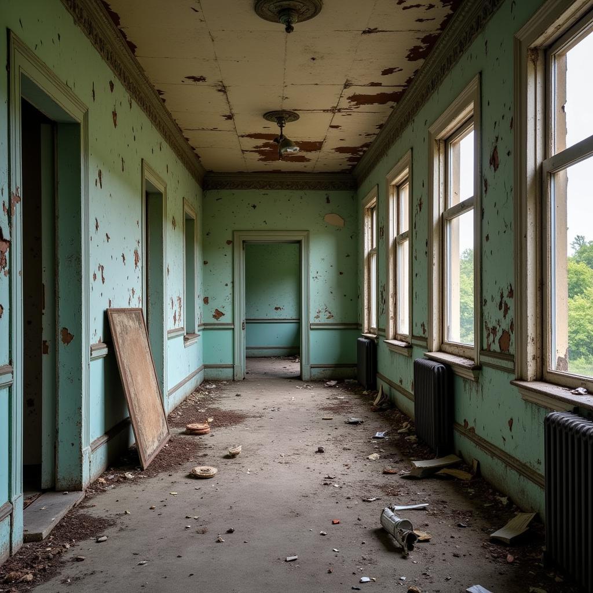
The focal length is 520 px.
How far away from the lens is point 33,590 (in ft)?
7.06

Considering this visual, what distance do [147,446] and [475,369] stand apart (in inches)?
98.8

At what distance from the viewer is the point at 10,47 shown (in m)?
2.43

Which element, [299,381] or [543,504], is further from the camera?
[299,381]

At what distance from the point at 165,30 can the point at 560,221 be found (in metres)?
3.02

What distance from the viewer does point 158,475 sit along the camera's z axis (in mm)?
3738

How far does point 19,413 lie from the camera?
2.49m

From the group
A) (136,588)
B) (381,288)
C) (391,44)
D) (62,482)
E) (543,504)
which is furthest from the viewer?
(381,288)

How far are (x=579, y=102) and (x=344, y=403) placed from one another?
4.61m

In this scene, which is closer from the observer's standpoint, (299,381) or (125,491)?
(125,491)

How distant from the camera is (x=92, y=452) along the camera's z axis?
137 inches

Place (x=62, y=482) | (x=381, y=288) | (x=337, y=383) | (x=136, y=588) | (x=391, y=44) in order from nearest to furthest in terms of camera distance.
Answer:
1. (x=136, y=588)
2. (x=62, y=482)
3. (x=391, y=44)
4. (x=381, y=288)
5. (x=337, y=383)

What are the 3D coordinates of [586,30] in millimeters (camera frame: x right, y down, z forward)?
(1378, -1265, 2471)

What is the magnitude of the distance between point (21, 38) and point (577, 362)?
315cm

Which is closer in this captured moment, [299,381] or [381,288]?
[381,288]

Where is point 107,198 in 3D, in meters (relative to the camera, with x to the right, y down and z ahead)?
(-1.40, -0.72, 3.86)

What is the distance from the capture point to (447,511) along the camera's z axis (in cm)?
299

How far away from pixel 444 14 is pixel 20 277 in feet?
10.6

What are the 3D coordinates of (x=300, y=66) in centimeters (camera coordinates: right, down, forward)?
(4, -197, 445)

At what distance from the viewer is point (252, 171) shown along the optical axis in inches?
323

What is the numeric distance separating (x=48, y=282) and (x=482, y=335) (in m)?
2.82

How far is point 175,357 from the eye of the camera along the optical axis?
629 centimetres

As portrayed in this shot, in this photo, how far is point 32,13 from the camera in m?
2.64
